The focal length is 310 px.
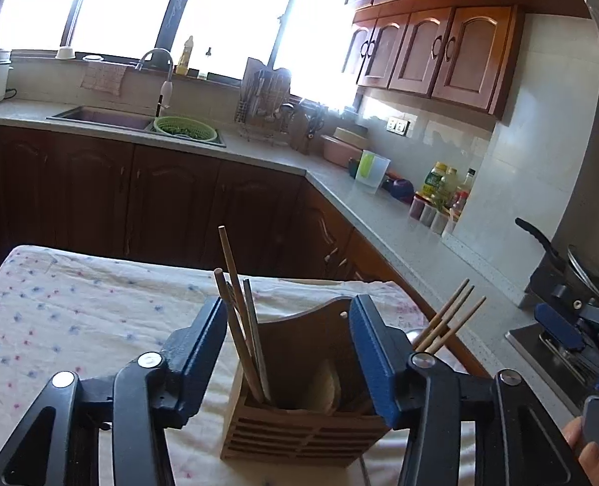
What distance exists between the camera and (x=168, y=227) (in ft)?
4.038

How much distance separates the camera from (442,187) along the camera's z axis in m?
1.181

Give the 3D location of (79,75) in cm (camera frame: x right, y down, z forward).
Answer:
(-117.9, -88.3, 117.2)

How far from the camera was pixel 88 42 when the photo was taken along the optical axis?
4.015 feet

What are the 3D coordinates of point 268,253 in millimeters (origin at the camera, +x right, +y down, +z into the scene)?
(-145, 49, 1440)

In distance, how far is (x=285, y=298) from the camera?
52.6cm

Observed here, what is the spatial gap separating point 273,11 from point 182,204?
1326mm

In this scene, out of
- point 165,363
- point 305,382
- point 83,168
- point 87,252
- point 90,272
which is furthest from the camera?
point 87,252

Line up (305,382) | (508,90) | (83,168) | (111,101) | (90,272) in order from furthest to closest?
(111,101)
(83,168)
(508,90)
(90,272)
(305,382)

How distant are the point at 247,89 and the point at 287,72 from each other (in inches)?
9.72

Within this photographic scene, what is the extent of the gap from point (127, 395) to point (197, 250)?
132.7 cm

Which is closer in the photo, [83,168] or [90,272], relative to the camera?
[90,272]

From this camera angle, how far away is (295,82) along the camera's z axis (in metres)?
1.754

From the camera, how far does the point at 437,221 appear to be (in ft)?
3.427

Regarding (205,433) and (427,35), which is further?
(427,35)

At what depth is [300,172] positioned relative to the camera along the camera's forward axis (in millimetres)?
1286

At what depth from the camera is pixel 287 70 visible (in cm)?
145.4

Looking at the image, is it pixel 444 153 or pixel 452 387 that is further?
pixel 444 153

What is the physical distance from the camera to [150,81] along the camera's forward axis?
1.327m

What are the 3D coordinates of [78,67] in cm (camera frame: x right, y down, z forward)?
(-119.0, -93.0, 114.9)

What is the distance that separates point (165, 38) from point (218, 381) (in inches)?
71.68

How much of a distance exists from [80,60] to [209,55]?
748 mm

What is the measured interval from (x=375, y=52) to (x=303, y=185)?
2.700 feet
